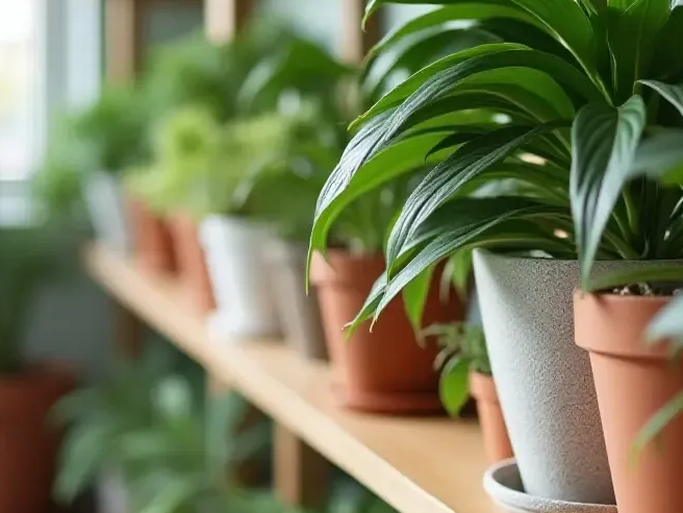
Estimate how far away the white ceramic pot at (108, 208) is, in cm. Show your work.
Edges: (102, 174), (115, 250)
Physical size ≈ 16.1 cm
Size in pixels = √((115 − 102)² + (250 − 174)²) = 77 px
Focal length ≈ 1330 px
Distance from the camera = focal length × physical size / size in pixels = 1330 × 16.1 / 77 = 278.1 cm
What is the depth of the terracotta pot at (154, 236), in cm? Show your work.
Edges: (126, 195), (174, 275)
Physical size ≈ 17.2 cm
Size in pixels = √((174 − 126)² + (275 − 195)²) = 93 px
Distance from the camera = focal length × physical size / size in pixels = 1330 × 17.2 / 93 = 246.0 cm
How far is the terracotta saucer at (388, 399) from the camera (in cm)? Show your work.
Edges: (336, 397), (441, 404)
Physical size ≈ 10.0 cm
Size in pixels = √((441 − 336)² + (404 − 397)²) = 105 px
Distance from the camera = focal length × physical size / size in pixels = 1330 × 10.0 / 105 = 126.7 cm
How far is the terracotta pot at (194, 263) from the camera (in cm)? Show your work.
Edges: (180, 212), (202, 313)
Physical size ≈ 15.6 cm
Size in pixels = √((202 − 180)² + (313 − 212)²) = 103 px
Distance from the camera = focal length × physical size / size in pixels = 1330 × 15.6 / 103 = 201.4 cm
